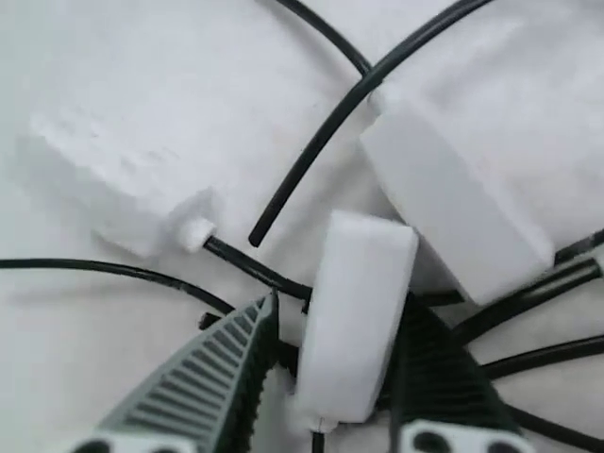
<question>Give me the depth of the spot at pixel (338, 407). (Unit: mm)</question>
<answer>105 mm.</answer>
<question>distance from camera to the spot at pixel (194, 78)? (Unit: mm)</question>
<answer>145 mm.</answer>
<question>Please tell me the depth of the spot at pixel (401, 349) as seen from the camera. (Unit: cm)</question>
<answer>10.0 cm.</answer>
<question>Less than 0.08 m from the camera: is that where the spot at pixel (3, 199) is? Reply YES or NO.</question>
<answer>NO.</answer>
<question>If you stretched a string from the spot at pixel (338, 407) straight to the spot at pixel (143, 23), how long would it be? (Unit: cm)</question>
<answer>13.9 cm.</answer>
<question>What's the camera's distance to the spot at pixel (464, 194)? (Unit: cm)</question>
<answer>9.6 cm.</answer>
